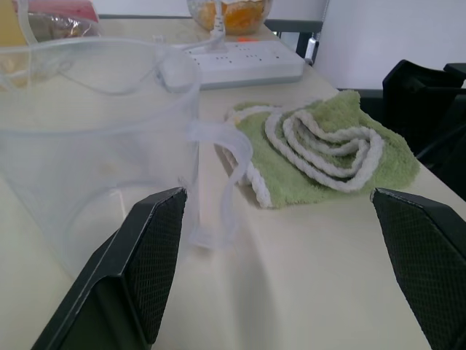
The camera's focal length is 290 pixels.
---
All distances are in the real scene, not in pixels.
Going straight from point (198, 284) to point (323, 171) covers 12.0 cm.
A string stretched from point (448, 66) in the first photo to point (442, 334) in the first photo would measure 83.8 cm.
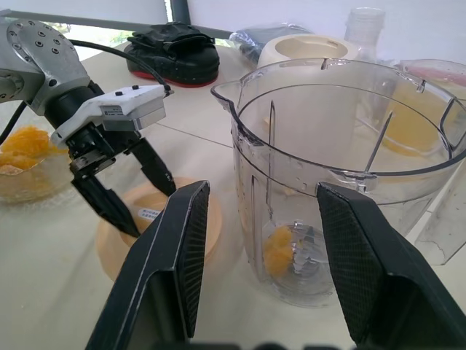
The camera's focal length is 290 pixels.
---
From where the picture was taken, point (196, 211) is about 7.9 cm away.
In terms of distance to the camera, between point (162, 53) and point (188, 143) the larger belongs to point (162, 53).
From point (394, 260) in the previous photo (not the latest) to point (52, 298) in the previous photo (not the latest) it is 16.1 cm.
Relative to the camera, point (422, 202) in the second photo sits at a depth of 12.9 cm.
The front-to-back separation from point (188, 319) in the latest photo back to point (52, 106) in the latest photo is 16.3 cm.
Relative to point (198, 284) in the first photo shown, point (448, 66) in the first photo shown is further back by 53.0 cm.
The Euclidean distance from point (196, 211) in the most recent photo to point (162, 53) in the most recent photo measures 56.2 cm.
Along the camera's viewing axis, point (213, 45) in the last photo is 63.2 cm out.
